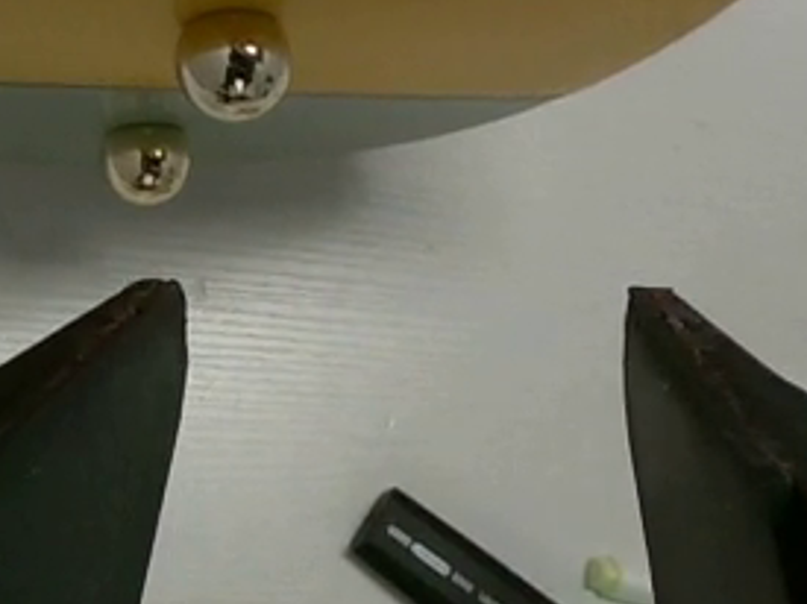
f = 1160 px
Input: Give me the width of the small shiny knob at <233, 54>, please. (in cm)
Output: 2.2 cm
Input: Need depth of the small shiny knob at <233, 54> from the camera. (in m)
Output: 0.222 m
